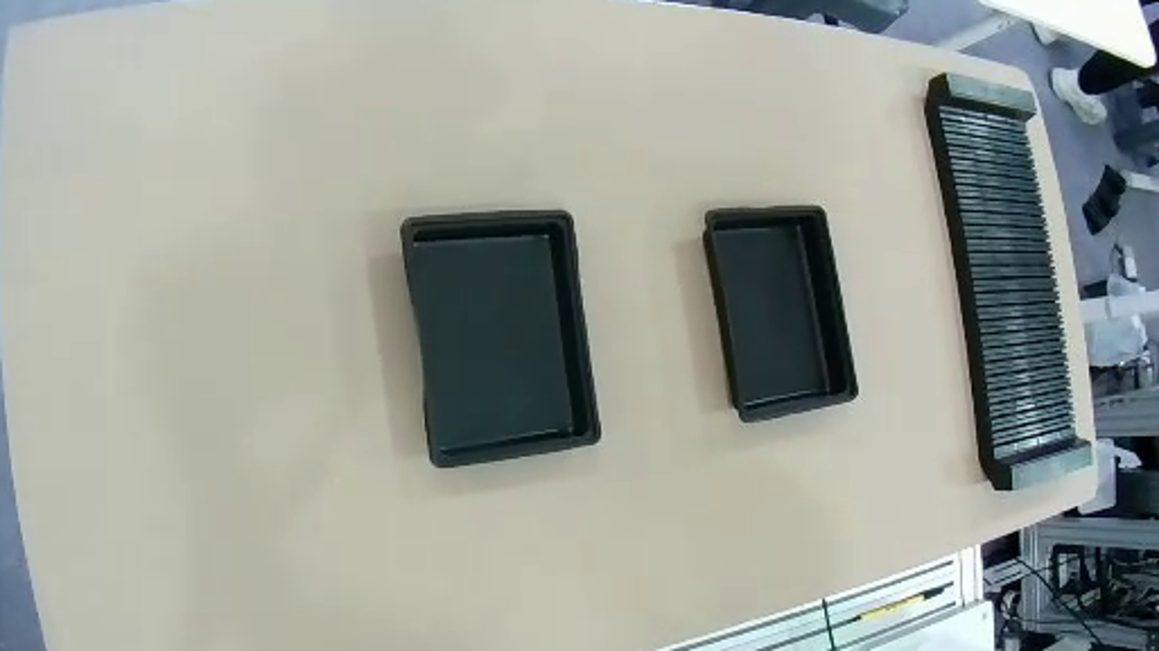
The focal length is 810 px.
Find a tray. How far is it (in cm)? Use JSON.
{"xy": [493, 279], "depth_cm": 64.0}
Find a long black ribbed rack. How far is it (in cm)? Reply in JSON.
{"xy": [1031, 444], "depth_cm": 86.4}
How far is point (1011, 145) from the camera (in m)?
0.866
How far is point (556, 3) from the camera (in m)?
0.665
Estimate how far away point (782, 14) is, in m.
1.523
